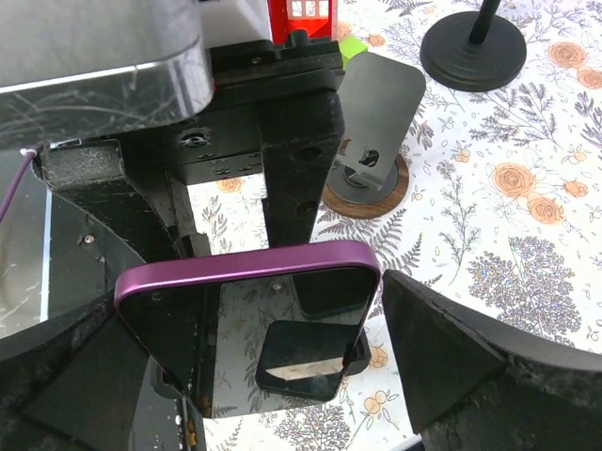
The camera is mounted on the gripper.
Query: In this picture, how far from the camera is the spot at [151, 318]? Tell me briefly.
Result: The distance from the camera to the spot at [151, 318] is 0.111m.
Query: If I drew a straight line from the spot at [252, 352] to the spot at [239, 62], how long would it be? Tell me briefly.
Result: The direct distance between the spot at [252, 352] and the spot at [239, 62] works out to 0.092m.
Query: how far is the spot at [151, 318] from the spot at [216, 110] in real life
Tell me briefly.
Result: A straight line from the spot at [216, 110] to the spot at [151, 318] would be 0.060m long.
